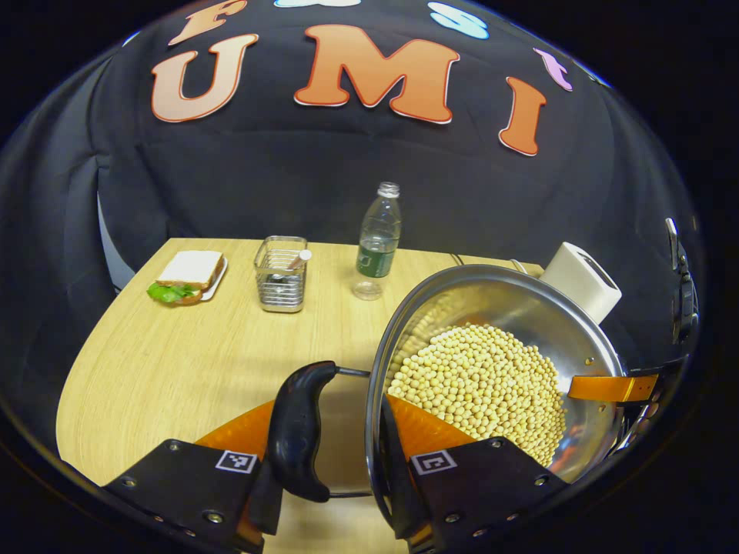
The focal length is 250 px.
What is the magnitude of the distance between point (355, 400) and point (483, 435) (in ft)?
0.389

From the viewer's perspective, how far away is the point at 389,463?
0.218 feet

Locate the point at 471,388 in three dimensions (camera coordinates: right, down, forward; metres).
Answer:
(0.092, 0.107, 0.179)

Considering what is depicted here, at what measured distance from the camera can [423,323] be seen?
0.637ft

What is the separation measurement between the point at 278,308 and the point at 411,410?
0.190 meters

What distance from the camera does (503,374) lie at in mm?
197

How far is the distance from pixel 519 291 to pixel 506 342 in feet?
0.209

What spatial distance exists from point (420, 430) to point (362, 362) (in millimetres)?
137

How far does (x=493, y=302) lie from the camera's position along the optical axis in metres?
0.220

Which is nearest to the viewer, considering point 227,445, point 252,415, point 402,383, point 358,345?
point 227,445

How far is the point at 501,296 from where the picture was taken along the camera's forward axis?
21.6 centimetres

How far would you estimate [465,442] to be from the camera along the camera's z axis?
0.239 feet

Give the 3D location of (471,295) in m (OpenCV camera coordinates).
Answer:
(0.093, 0.019, 0.210)

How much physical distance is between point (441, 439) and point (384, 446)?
0.079 ft

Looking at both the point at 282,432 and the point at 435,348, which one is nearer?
the point at 282,432

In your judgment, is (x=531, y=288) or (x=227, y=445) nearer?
(x=227, y=445)

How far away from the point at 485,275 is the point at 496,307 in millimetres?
51

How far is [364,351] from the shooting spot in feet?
0.765

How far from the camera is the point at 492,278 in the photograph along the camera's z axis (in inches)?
7.97

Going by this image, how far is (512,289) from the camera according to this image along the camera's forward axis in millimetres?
211

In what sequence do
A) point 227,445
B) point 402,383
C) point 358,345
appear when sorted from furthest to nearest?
point 358,345 > point 402,383 > point 227,445

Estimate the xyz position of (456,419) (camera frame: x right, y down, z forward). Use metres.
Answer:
(0.073, 0.123, 0.154)
